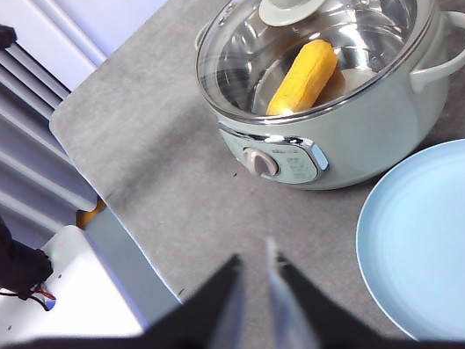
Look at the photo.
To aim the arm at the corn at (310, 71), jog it 5.6 centimeters to the right and 3.2 centimeters up.
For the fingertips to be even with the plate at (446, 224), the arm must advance 20.8 centimeters.
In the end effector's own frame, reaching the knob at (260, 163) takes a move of 0.3 centimeters to the right, 4.8 centimeters down and 24.8 centimeters forward.
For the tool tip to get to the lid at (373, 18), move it 12.6 centimeters to the right, 8.4 centimeters up and 35.6 centimeters forward.
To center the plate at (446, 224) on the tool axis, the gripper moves 17.1 centimeters to the right and 9.3 centimeters down.
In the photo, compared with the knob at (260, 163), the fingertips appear lower.
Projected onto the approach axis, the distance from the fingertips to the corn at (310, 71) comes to 32.0 centimeters.
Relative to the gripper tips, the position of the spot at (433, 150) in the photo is higher.
